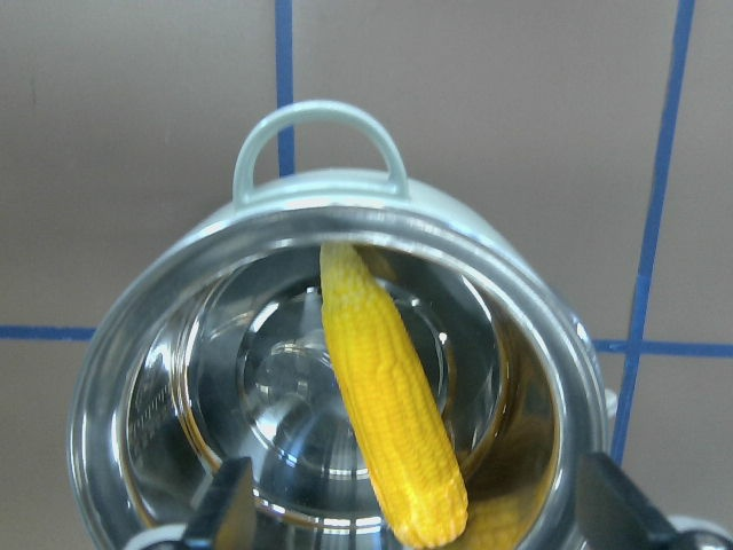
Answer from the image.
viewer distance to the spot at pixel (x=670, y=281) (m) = 0.356
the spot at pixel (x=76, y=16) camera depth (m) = 0.310
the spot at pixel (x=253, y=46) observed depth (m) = 0.315
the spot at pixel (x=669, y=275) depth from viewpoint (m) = 0.355
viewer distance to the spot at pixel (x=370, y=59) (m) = 0.318
